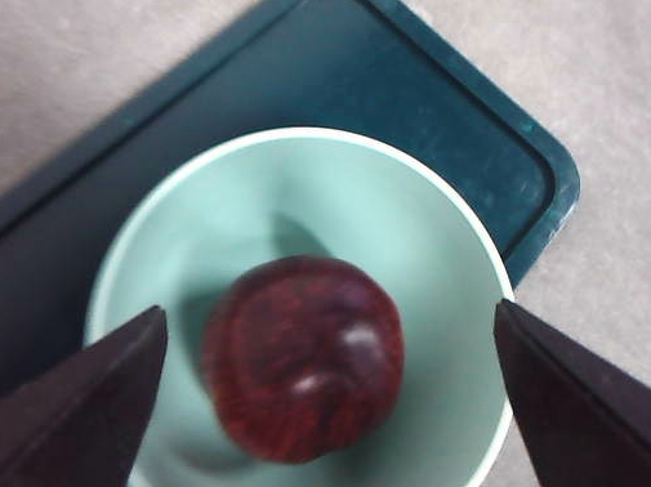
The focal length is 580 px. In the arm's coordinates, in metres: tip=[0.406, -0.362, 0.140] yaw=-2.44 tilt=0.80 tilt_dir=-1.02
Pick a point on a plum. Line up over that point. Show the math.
Plum: at (304, 358)
Where the gripper would land: (314, 350)
Error right in the image ≈ -0.003 m
Error up in the image ≈ -0.002 m
Image right, in the arm's axes = (cos(yaw), sin(yaw)) = (cos(-2.44), sin(-2.44)) = (-0.764, -0.645)
Image up, in the arm's axes = (-sin(yaw), cos(yaw)) = (0.645, -0.764)
Move = error right × image right + error up × image up = -0.003 × (-0.764, -0.645) + (-0.002) × (0.645, -0.764) = (0.001, 0.003) m
Goal = tip + move = (0.406, -0.362) + (0.001, 0.003) = (0.407, -0.359) m
Length of the move = √(0.001² + 0.003²) = 0.003 m
Lined up before the move (within 0.02 m)? 0.003 < 0.02, so yes
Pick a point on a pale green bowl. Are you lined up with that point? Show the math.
Pale green bowl: at (427, 204)
Where the gripper would land: (314, 350)
Error right in the image ≈ 0.039 m
Error up in the image ≈ 0.049 m
Image right, in the arm's axes = (cos(yaw), sin(yaw)) = (cos(-2.44), sin(-2.44)) = (-0.764, -0.645)
Image up, in the arm's axes = (-sin(yaw), cos(yaw)) = (0.645, -0.764)
Move = error right × image right + error up × image up = 0.039 × (-0.764, -0.645) + 0.049 × (0.645, -0.764) = (0.002, -0.063) m
Goal = tip + move = (0.406, -0.362) + (0.002, -0.063) = (0.408, -0.425) m
Length of the move = √(0.002² + (-0.063)²) = 0.063 m
Lined up (within 0.02 m)? 0.063 ≥ 0.02, so no
